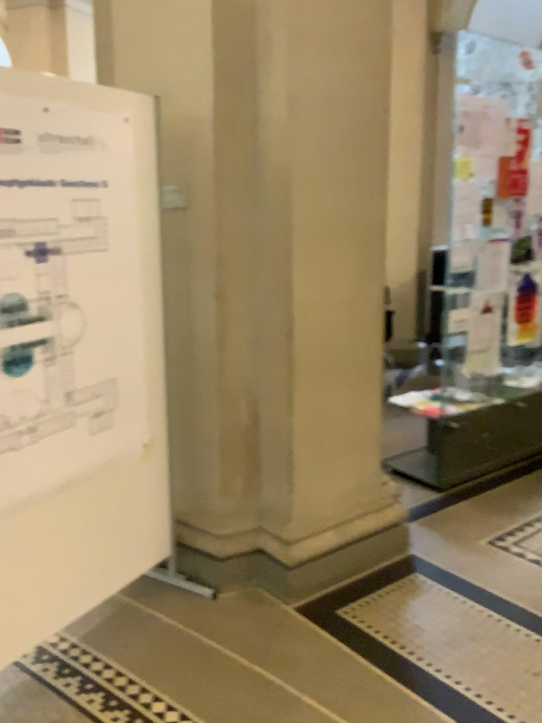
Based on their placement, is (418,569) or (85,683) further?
(418,569)

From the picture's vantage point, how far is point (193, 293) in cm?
269

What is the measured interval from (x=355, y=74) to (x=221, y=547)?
6.45 ft

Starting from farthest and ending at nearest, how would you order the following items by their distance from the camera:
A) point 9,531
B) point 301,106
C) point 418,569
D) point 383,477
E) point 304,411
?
point 383,477 > point 418,569 > point 304,411 > point 301,106 > point 9,531

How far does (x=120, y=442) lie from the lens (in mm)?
2496

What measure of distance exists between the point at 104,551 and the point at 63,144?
1.41m

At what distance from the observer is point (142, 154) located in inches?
95.8

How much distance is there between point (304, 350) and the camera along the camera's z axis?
2681mm

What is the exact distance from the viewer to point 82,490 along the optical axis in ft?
7.74

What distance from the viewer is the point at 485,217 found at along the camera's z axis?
12.1 feet

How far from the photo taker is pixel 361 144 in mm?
2695

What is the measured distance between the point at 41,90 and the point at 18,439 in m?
1.05

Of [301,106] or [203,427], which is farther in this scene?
[203,427]

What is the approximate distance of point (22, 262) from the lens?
6.61ft

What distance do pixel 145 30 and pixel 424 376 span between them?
108 inches

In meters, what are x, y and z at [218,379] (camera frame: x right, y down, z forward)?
(-0.21, 0.07, 2.77)

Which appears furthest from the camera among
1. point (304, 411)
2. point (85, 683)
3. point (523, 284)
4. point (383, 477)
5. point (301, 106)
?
point (523, 284)

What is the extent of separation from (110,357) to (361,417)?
3.73 ft

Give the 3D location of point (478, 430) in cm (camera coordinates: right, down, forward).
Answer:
(119, 39, 395)

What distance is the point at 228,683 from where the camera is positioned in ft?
7.43

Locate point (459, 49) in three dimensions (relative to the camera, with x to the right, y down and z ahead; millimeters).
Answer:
(948, -1566, 3400)

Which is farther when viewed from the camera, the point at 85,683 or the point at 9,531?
the point at 85,683

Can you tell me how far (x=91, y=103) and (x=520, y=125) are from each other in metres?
2.51
